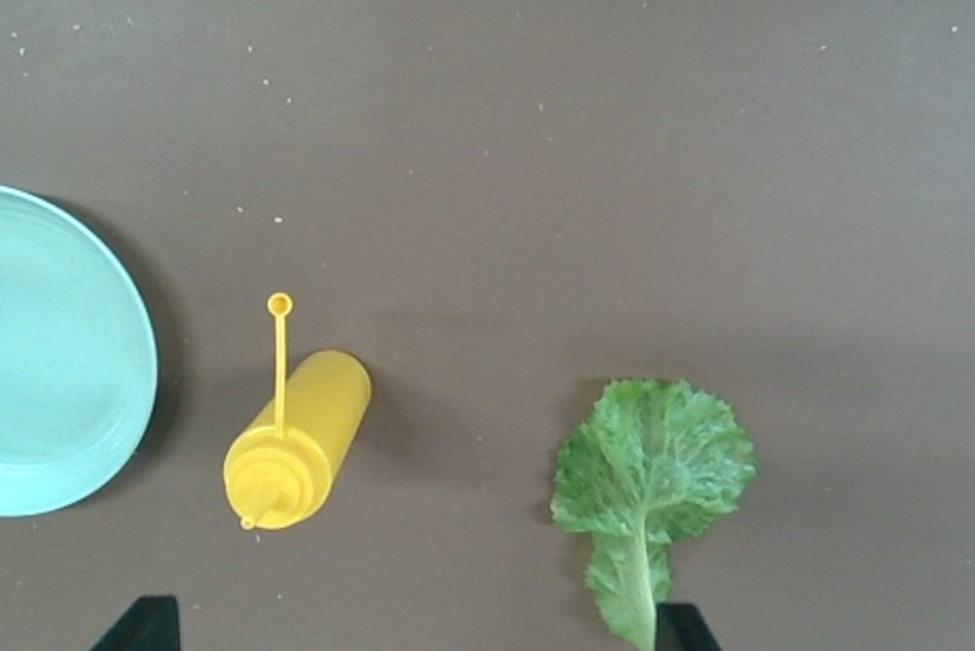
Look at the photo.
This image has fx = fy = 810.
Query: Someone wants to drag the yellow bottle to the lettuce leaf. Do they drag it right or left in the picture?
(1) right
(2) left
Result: (1)
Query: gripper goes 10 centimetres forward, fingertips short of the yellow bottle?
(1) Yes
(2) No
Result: (1)
